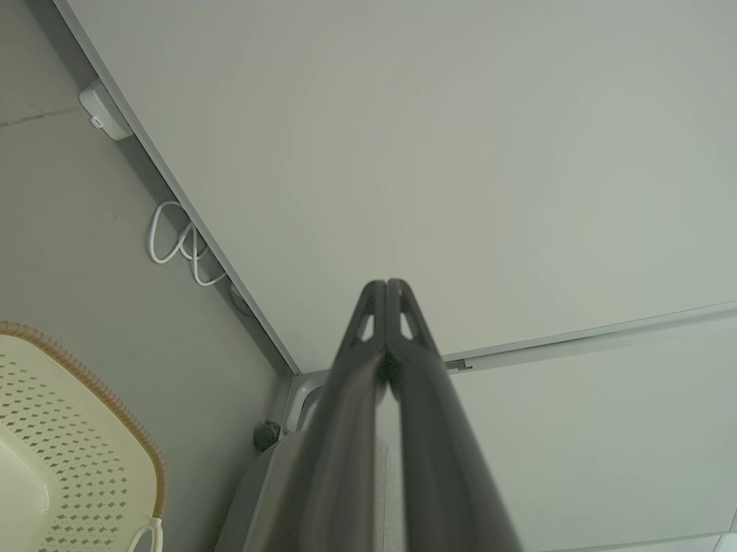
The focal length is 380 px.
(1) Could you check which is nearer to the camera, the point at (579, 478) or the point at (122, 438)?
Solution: Of the point at (579, 478) and the point at (122, 438), the camera is closer to the point at (122, 438).
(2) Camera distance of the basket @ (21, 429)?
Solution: The basket @ (21, 429) sits 43.9 cm from the camera.
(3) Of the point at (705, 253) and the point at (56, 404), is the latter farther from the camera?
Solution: no
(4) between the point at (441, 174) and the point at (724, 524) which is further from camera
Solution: Of the point at (441, 174) and the point at (724, 524), the camera is farther from the point at (724, 524).
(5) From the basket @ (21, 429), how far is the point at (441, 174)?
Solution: The estimated distance from the point at (441, 174) to the basket @ (21, 429) is 66.8 cm.
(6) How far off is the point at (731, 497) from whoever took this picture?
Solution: The point at (731, 497) sits 111.5 cm from the camera.
